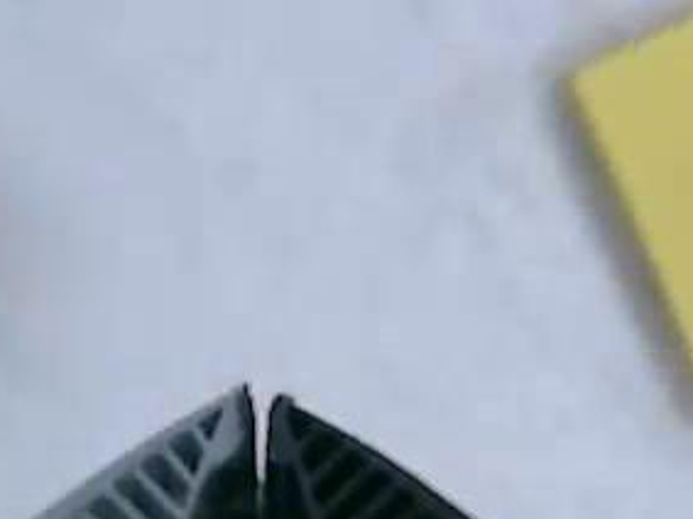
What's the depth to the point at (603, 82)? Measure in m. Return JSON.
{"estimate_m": 0.189}
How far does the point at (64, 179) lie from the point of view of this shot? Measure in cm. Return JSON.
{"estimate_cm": 20.1}
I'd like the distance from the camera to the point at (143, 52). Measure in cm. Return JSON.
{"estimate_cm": 19.6}
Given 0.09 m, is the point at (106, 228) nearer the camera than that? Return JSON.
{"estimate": false}
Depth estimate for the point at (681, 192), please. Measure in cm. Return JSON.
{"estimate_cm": 19.1}
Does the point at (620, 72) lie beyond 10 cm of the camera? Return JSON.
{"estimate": true}
